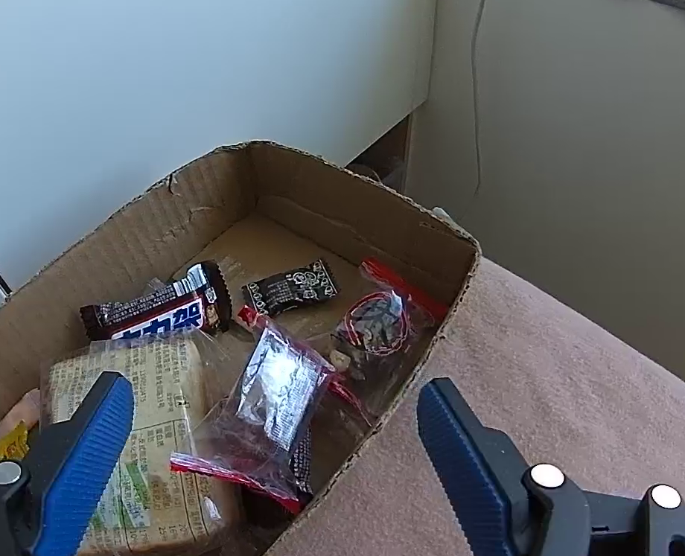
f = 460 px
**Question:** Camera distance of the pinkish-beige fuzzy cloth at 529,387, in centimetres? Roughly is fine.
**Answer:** 23 cm

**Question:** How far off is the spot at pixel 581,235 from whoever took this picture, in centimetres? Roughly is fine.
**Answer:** 62 cm

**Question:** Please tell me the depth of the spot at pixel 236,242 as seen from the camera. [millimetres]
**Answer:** 293 mm

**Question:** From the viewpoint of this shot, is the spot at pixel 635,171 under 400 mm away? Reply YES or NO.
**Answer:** NO

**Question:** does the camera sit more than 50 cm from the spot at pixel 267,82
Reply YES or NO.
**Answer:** NO

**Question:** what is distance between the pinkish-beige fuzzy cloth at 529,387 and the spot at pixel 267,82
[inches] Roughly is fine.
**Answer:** 13 in

